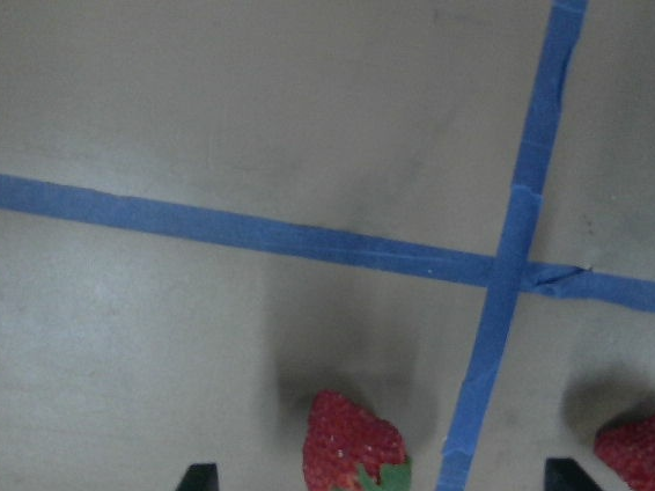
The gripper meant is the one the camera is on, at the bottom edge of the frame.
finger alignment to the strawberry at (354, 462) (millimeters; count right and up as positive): [-7, 8]
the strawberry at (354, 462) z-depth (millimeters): 149
